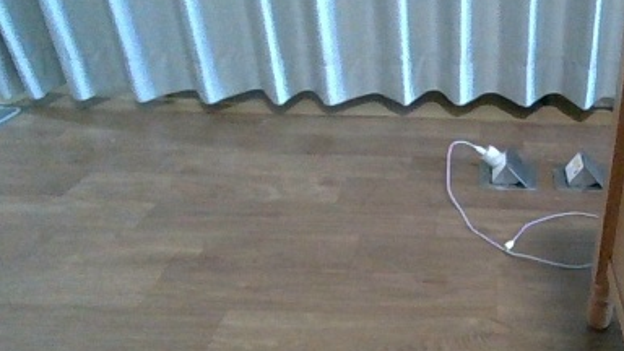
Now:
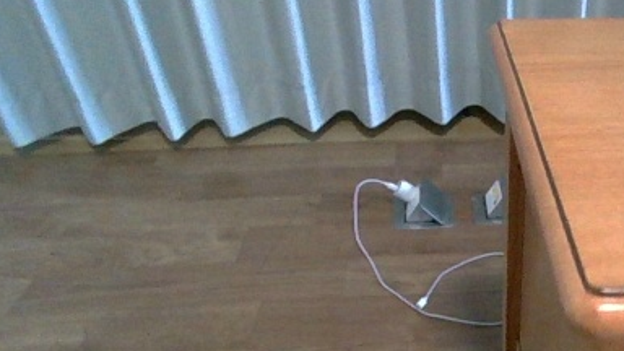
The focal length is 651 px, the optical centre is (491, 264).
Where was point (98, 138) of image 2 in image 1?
[211, 98]
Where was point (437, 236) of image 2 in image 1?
[521, 196]
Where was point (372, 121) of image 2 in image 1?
[461, 99]
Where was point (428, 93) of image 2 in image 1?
[514, 77]
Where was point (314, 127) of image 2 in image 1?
[406, 101]
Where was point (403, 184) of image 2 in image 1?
[491, 149]
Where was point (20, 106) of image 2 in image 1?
[147, 66]
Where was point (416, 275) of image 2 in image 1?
[502, 224]
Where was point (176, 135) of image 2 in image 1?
[280, 100]
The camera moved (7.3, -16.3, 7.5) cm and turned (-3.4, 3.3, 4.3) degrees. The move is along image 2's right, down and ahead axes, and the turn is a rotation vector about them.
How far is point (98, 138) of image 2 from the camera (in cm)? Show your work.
Same point in image 1: (211, 98)
Lens distortion: small
Without the rotation = (211, 98) rotated by (3.4, -3.3, -4.3) degrees = (146, 75)
Shift in y = 75 − 138 = -63 px
Pixels from centre = 75 − 264 = -189 px
Depth = (focal length × move down − pixels from centre × move ahead) ÷ shift = (651 × (-16.3) − (-189) × 7.5) ÷ (-63) = (-10611.3 − (-1417.5)) ÷ (-63) = -9193.8 ÷ (-63) = 145.9 cm
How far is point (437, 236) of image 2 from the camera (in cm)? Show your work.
Same point in image 1: (521, 196)
Lens distortion: small
Without the rotation = (521, 196) rotated by (3.4, -3.3, -4.3) degrees = (477, 156)
Shift in y = 156 − 236 = -80 px
Pixels from centre = 156 − 264 = -108 px
Depth = (focal length × move down − pixels from centre × move ahead) ÷ shift = (651 × (-16.3) − (-108) × 7.5) ÷ (-80) = (-10611.3 − (-810)) ÷ (-80) = -9801.3 ÷ (-80) = 122.5 cm
